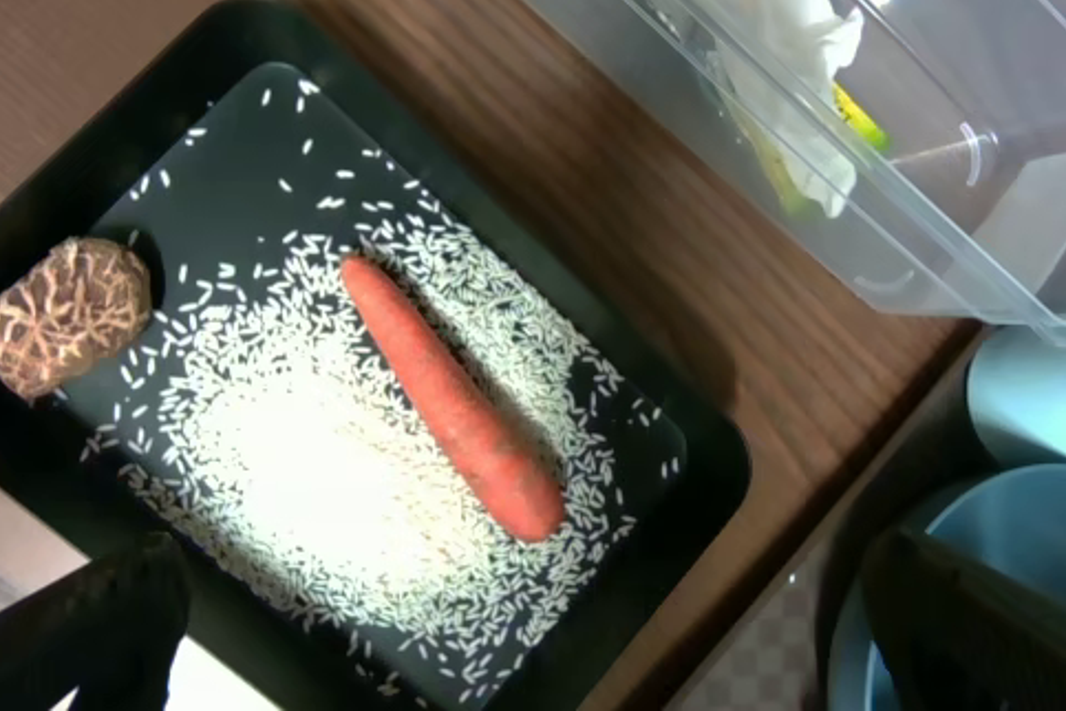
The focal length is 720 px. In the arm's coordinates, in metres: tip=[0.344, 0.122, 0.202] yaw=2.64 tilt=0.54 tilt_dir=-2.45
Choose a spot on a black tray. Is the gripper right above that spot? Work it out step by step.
Black tray: at (20, 442)
Where the gripper would land: (421, 418)
Offset right in the image ≈ -0.147 m
Offset up in the image ≈ -0.009 m
Image right, in the arm's axes = (cos(yaw), sin(yaw)) = (cos(2.64), sin(2.64)) = (-0.877, 0.481)
Image up, in the arm's axes = (-sin(yaw), cos(yaw)) = (-0.481, -0.877)
Move = offset right × image right + offset up × image up = -0.147 × (-0.877, 0.481) + (-0.009) × (-0.481, -0.877) = (0.133, -0.063) m
Target = tip + move = (0.344, 0.122) + (0.133, -0.063) = (0.477, 0.059) m
Length of the move = √(0.133² + (-0.063)²) = 0.147 m
Lined up (within 0.02 m)? 0.147 ≥ 0.02, so no
